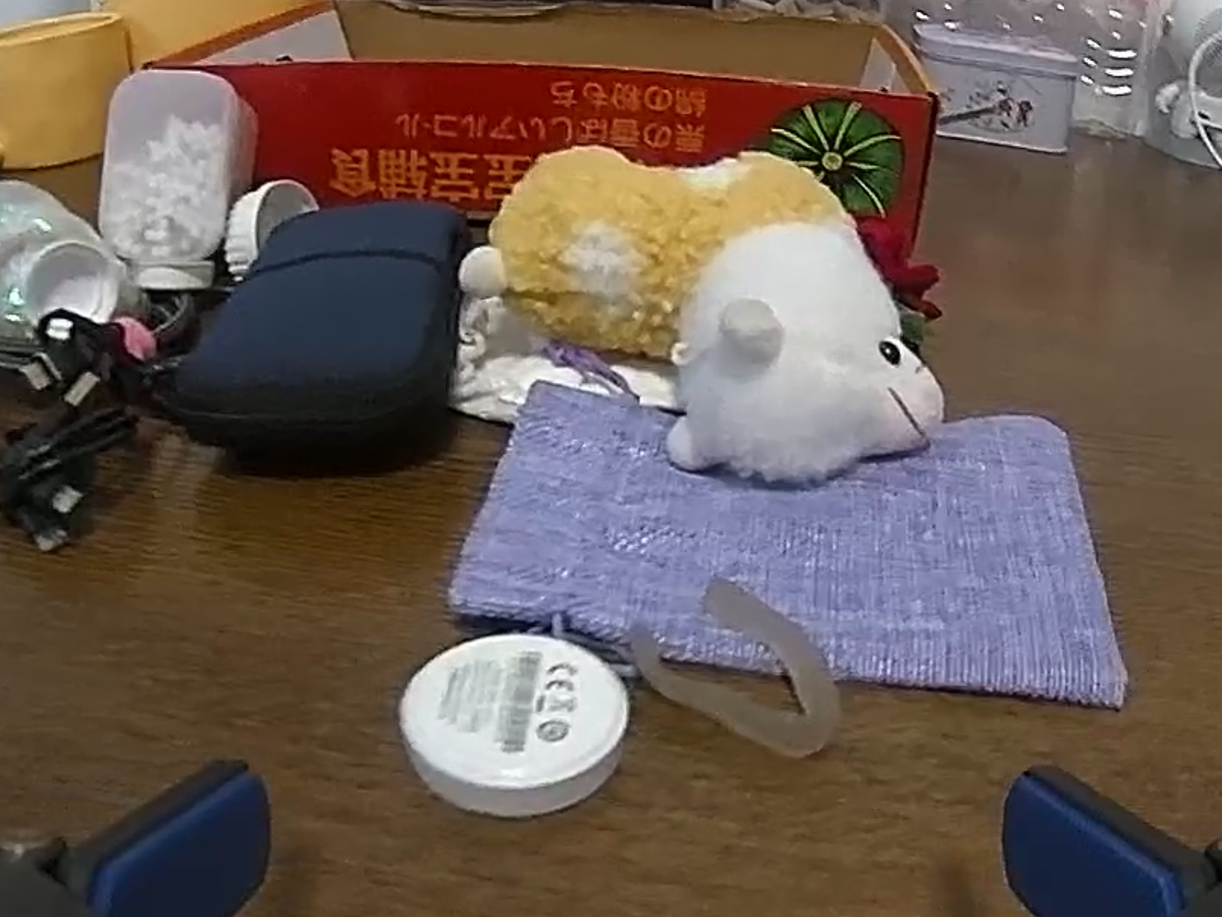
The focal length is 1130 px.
The white round plastic disc at (506, 723) measures 1.6in across.
The camera's distance to the yellow-and-white plush toy at (734, 269) comes out to 10.9in.
Measured point to point, the red cardboard box at (373, 98) and the yellow-and-white plush toy at (734, 269) are 8.7in apart.
